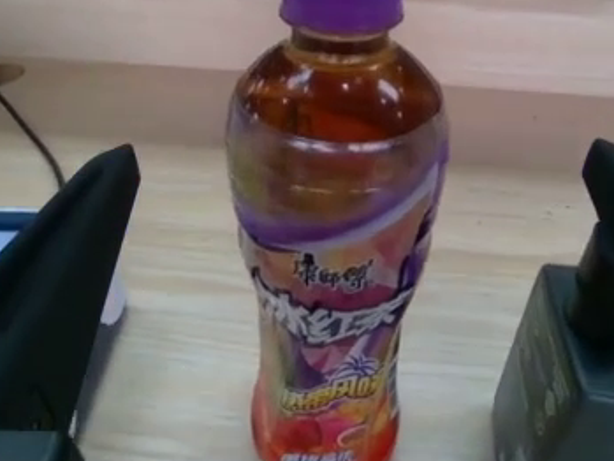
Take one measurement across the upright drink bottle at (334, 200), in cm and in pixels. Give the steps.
Real span ≈ 5.5 cm
Endpoints: (233, 200), (438, 200)
Span in pixels = 438 - 233 = 205 px
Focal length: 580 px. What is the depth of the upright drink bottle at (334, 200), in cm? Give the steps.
Distance = focal length · real span / span in pixels = 580 · 5.5 / 205 = 15.6 cm
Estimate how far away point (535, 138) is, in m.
0.478
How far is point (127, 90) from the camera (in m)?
0.537
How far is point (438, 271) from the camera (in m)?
0.361
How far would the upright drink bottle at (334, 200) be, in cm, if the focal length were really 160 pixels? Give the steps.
Distance = focal length · real span / span in pixels = 160 · 5.5 / 205 = 4.3 cm
